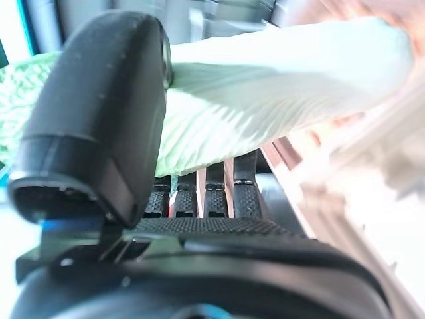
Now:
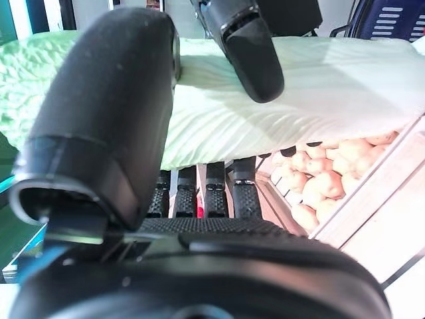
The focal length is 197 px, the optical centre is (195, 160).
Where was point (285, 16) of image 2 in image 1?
out of view
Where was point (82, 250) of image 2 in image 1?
on the gripper
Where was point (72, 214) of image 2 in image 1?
on the gripper
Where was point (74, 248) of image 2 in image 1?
on the gripper
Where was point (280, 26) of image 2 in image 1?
out of view
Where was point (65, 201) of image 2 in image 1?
on the gripper
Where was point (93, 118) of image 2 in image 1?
on the gripper
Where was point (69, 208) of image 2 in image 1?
on the gripper
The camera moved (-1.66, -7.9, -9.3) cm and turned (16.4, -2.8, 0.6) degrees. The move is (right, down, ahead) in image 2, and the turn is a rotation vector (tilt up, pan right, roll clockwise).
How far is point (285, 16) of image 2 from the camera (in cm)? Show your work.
Same point in image 1: out of view, so can't triangulate
Estimated depth ≈ 15.9 cm
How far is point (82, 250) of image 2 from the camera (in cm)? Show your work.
Same point in image 1: it moves with the camera, so can't triangulate
Estimated depth ≈ 4.7 cm
